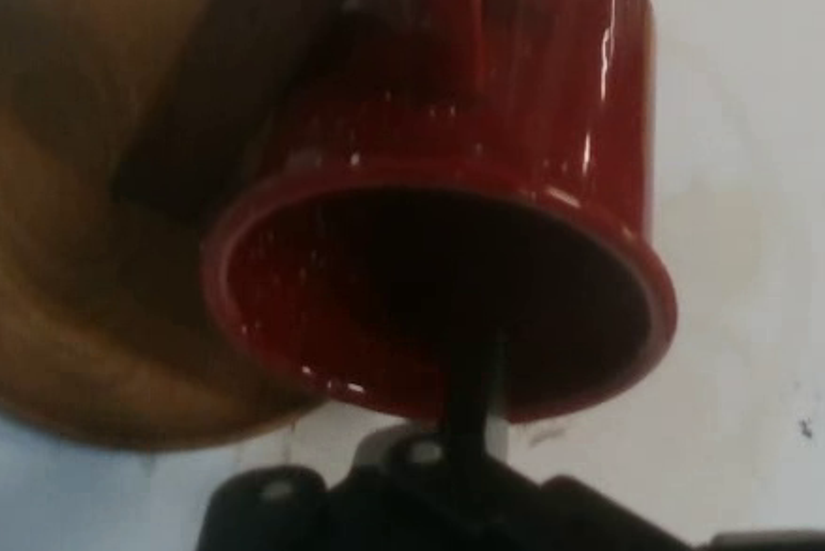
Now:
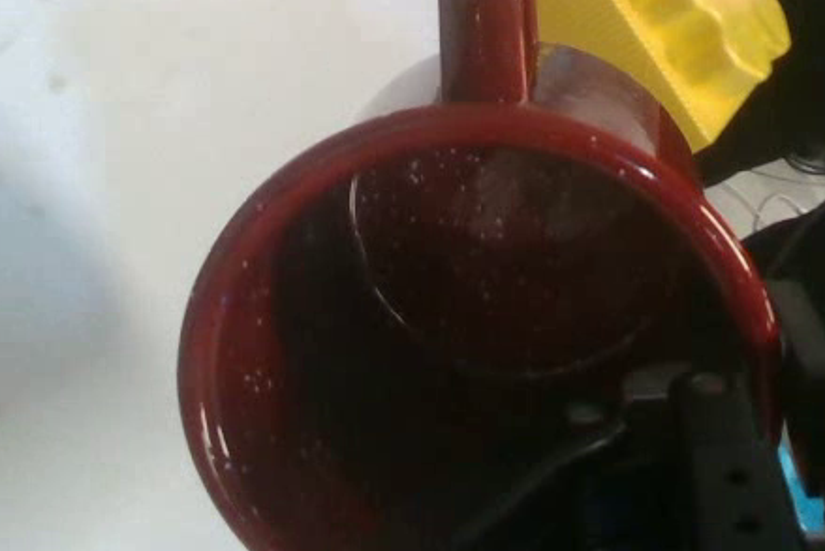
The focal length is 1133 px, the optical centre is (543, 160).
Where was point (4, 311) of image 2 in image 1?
hidden
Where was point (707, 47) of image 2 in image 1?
out of view
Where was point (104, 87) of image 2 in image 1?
hidden
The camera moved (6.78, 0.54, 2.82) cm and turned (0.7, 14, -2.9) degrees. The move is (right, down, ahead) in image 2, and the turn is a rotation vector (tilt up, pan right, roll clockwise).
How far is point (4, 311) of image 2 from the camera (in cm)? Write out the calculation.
In image 1: hidden, so can't triangulate
Estimated depth ~ 32.4 cm
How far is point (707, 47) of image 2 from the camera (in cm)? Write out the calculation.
In image 1: out of view, so can't triangulate
Estimated depth ~ 81.6 cm
